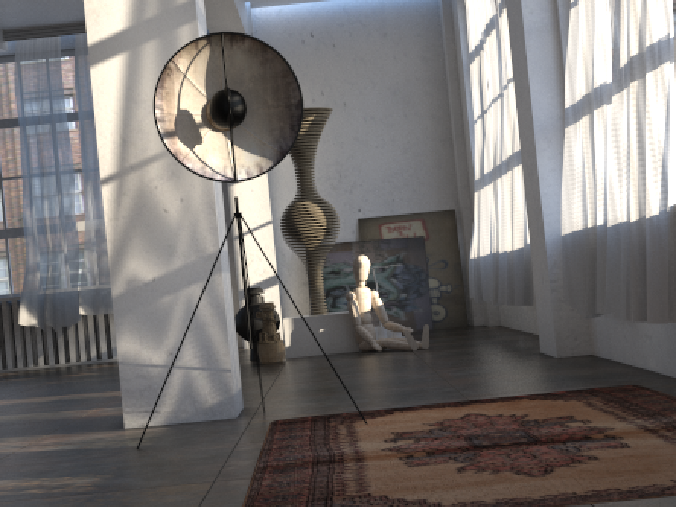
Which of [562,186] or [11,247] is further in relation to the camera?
[11,247]

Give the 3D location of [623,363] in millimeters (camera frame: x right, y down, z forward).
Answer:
(1710, 657, 8108)

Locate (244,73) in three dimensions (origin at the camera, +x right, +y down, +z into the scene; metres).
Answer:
(-0.47, -0.89, 6.67)

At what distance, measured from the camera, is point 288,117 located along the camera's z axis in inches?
260

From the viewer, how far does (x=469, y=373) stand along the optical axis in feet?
27.8

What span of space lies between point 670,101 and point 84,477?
10.7 ft

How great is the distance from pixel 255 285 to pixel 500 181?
423 centimetres

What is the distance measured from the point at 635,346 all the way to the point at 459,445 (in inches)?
119

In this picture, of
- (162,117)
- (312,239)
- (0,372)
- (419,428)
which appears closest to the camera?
(419,428)

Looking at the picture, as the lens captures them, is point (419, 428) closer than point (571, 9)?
Yes

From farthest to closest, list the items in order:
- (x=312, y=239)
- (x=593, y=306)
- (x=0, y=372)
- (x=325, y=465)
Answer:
(x=0, y=372) → (x=312, y=239) → (x=593, y=306) → (x=325, y=465)

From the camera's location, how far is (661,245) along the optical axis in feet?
20.0

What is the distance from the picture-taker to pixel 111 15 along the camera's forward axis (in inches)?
278

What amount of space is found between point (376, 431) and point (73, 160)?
10921 mm

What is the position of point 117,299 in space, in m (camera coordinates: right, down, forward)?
(-1.15, 0.24, 7.03)

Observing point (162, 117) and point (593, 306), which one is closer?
point (162, 117)

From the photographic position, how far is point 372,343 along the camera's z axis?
12086 mm

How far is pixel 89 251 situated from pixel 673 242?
9.99m

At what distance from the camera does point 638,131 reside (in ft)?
21.3

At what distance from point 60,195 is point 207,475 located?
37.2ft

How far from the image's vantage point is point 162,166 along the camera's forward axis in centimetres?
705

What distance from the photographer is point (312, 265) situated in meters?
12.8

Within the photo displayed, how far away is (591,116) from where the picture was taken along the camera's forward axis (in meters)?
7.96
